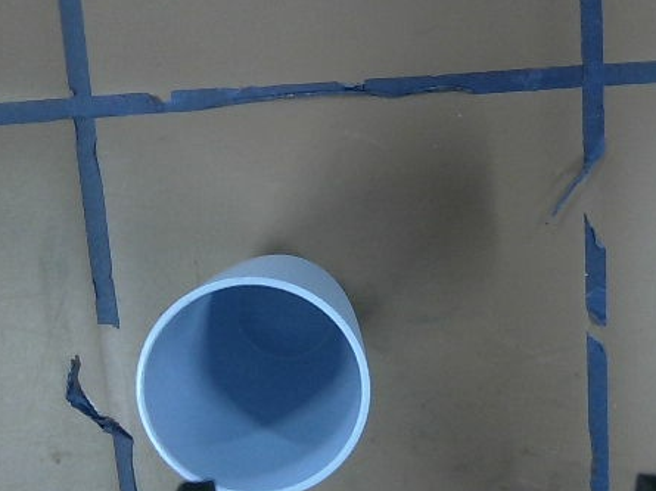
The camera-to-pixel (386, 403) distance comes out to 33.7 cm.
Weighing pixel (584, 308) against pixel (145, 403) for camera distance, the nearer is pixel (145, 403).
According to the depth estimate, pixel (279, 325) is 33.1 cm from the camera.
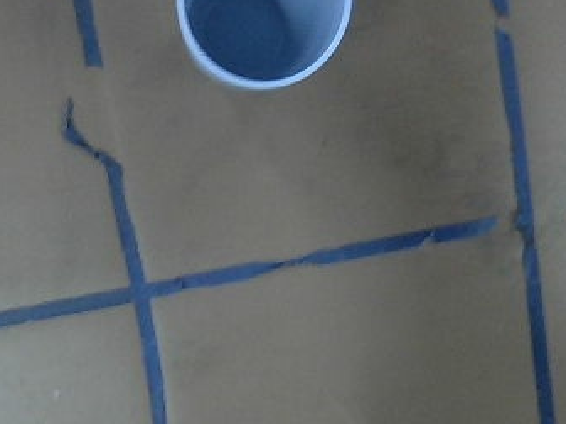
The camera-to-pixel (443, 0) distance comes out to 47.1 cm.
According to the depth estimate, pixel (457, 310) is 48.8 cm from the camera.
